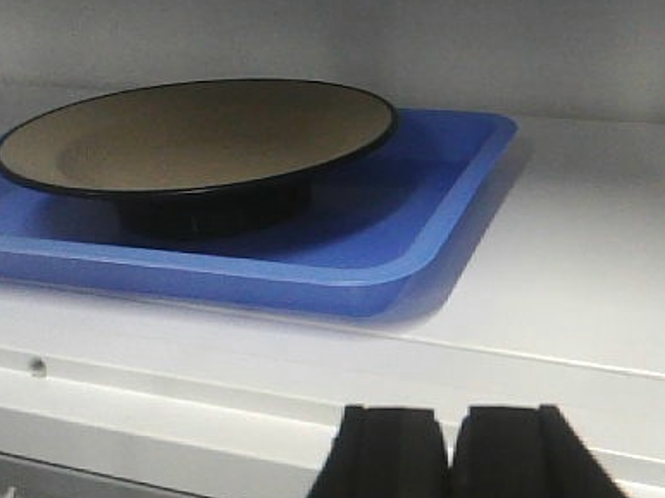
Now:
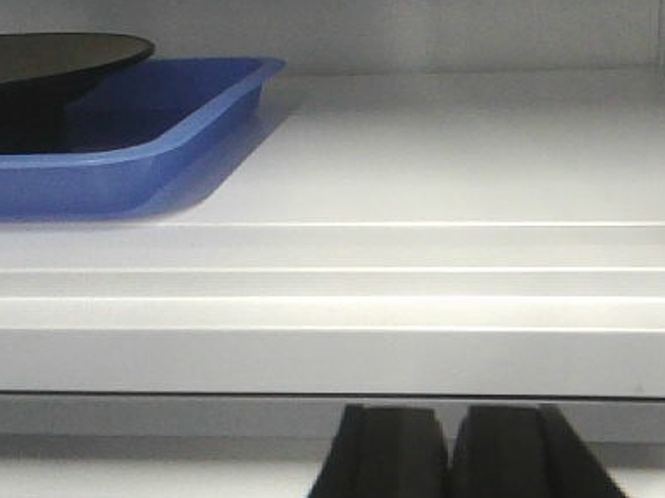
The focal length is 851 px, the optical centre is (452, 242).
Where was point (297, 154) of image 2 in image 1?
[528, 241]
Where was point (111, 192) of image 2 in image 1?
[364, 303]
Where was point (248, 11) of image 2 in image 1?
[480, 45]
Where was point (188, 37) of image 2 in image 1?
[420, 66]
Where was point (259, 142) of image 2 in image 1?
[490, 217]
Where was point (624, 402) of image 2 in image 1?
out of view
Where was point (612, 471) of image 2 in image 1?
out of view
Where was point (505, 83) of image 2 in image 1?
out of view
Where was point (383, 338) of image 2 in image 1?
out of view
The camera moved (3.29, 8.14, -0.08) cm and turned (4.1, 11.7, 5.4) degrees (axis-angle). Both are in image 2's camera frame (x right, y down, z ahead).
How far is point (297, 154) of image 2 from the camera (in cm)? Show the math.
Match in image 1: (528, 241)
Lens distortion: small
Corrected for the turn = (528, 241) rotated by (-4.1, -11.7, -5.4) degrees = (356, 303)
Shift in y = 303 - 154 = 149 px
Pixels from centre = 303 - 242 = 61 px
Depth = (focal length * move down - pixels from centre * move ahead) / shift = (851 * 8.14 - 61 * (-0.08)) / 149 = (6927.14 - (-4.88)) / 149 = 6932.02 / 149 = 46.5 cm
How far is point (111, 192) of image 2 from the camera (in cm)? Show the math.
Match in image 1: (364, 303)
Lens distortion: small
Corrected for the turn = (364, 303) rotated by (-4.1, -11.7, -5.4) degrees = (190, 386)
Shift in y = 386 - 192 = 194 px
Pixels from centre = 386 - 242 = 144 px
Depth = (focal length * move down - pixels from centre * move ahead) / shift = (851 * 8.14 - 144 * (-0.08)) / 194 = (6927.14 - (-11.52)) / 194 = 6938.66 / 194 = 35.8 cm
